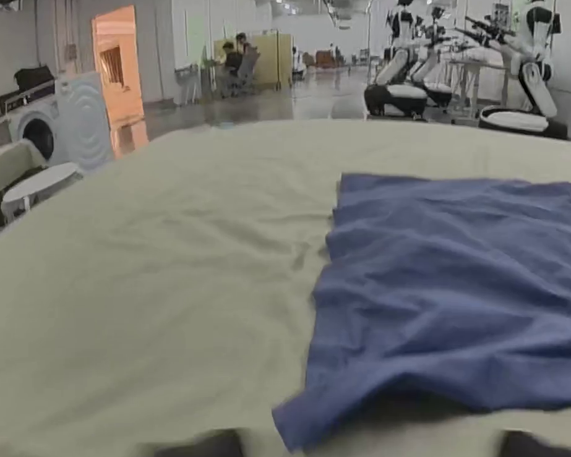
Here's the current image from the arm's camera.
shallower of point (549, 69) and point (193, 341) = point (193, 341)
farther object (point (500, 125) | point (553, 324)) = point (500, 125)
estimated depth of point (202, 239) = 17 in
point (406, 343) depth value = 9 in
